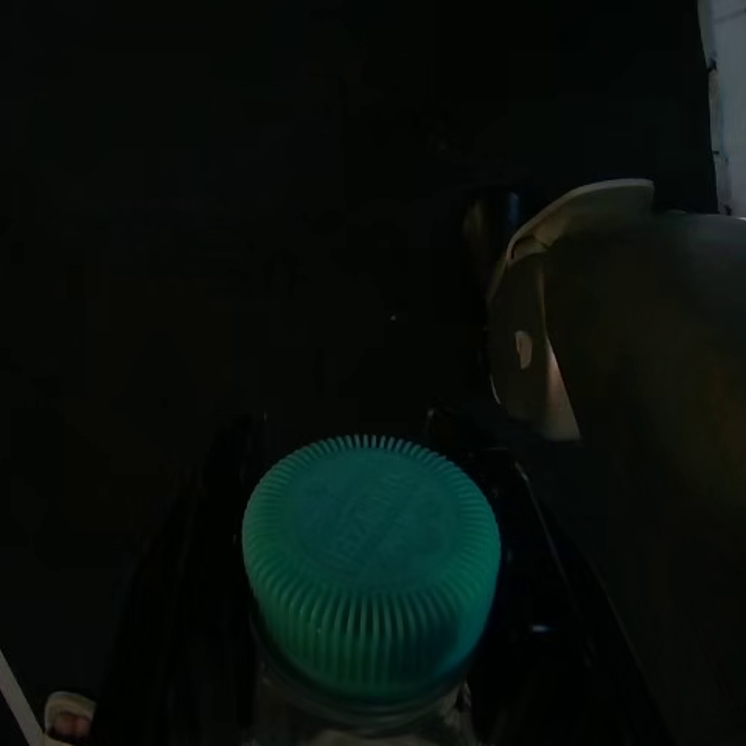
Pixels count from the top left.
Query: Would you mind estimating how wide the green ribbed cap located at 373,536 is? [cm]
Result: 2.7 cm.
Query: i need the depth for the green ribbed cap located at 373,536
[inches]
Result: 2.7 in.
